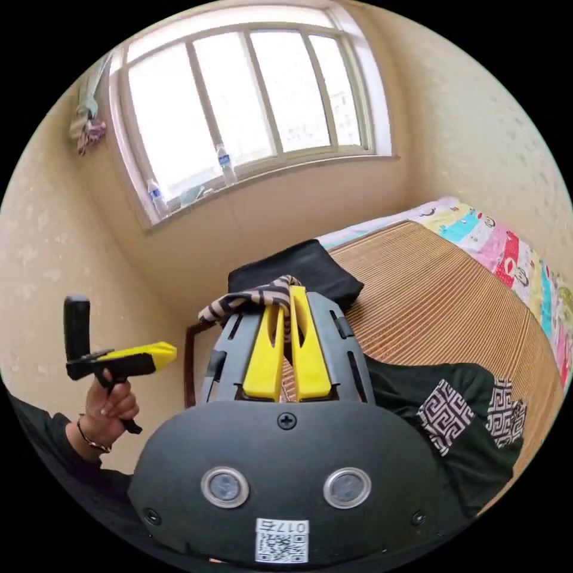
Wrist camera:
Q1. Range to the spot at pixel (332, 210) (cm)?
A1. From the viewpoint of this photo, the spot at pixel (332, 210) is 113.9 cm away.

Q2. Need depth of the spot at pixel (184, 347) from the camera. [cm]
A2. Measured from the camera, the spot at pixel (184, 347) is 123.1 cm away.

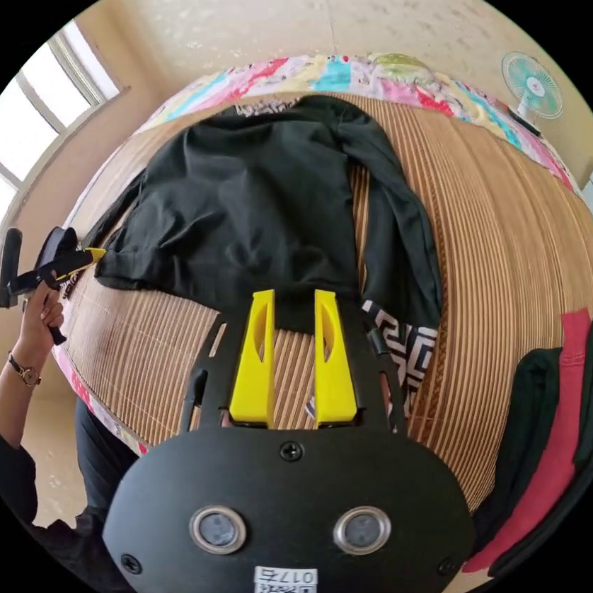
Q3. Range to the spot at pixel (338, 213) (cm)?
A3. From the viewpoint of this photo, the spot at pixel (338, 213) is 21.3 cm away.

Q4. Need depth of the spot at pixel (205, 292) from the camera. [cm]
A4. Measured from the camera, the spot at pixel (205, 292) is 20.3 cm away.

